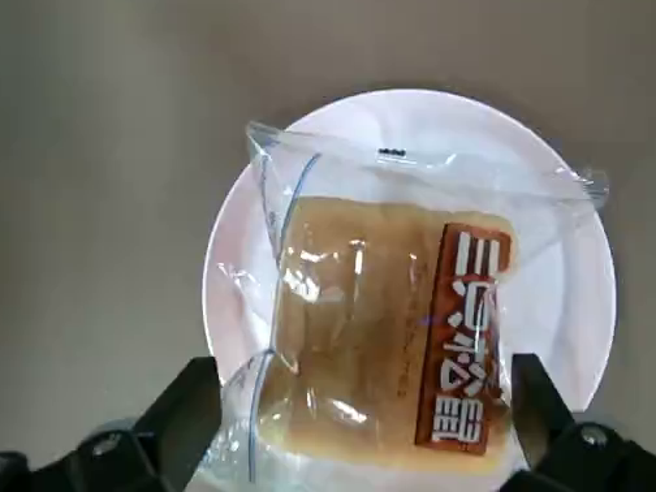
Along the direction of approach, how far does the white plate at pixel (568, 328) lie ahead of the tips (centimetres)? 6.6 centimetres
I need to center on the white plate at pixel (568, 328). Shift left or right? right
